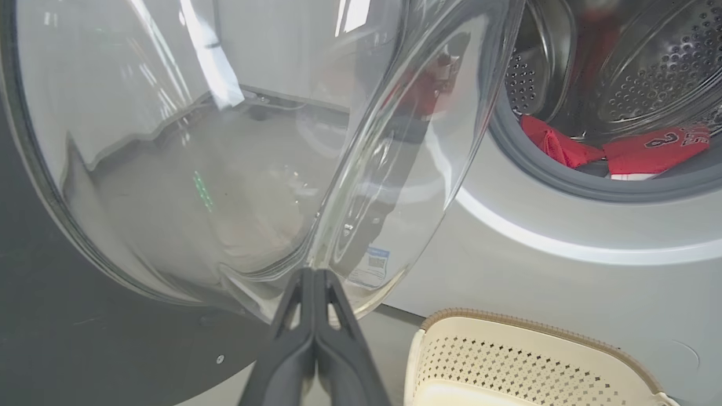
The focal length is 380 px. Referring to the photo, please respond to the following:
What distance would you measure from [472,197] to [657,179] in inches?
7.07

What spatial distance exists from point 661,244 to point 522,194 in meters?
0.152

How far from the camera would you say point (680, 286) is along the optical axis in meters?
0.457

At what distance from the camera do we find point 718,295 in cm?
44.8

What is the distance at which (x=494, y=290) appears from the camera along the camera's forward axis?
0.550 m

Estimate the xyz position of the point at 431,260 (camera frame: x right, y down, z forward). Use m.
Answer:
(0.099, 0.083, 0.560)

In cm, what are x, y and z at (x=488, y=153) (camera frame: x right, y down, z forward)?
(14.2, -5.5, 46.1)

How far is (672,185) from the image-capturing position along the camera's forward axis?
421mm

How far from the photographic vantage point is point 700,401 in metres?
0.527

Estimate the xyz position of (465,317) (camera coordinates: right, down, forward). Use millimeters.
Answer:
(130, 143, 488)

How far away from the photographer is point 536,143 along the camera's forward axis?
1.477 feet

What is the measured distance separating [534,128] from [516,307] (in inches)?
9.91

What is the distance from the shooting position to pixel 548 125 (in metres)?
0.442

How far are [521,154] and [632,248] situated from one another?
16.4 centimetres

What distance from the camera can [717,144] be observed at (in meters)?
0.417

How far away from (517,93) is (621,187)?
150 mm

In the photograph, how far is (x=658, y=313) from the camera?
482 mm

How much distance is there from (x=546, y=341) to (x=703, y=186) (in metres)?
0.228
